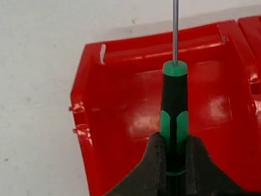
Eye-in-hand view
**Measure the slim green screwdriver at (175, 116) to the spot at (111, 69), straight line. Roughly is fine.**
12 centimetres

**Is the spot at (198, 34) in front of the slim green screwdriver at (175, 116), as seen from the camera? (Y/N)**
N

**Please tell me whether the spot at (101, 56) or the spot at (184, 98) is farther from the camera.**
The spot at (101, 56)

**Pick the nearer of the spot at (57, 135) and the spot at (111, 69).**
The spot at (111, 69)

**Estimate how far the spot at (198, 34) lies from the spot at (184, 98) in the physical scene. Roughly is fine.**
12 centimetres

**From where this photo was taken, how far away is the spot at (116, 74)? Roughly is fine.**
25 centimetres

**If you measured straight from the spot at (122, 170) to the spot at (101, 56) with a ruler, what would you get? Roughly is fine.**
9 centimetres

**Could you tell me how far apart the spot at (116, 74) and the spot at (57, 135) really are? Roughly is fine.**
8 centimetres

